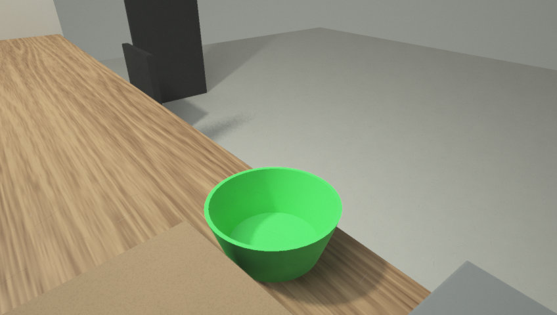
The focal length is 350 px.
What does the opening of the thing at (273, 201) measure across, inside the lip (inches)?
4
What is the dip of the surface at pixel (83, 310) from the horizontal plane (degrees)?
0
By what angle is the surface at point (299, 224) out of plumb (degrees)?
90
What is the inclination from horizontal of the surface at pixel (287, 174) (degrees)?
75
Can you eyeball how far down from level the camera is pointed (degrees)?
29
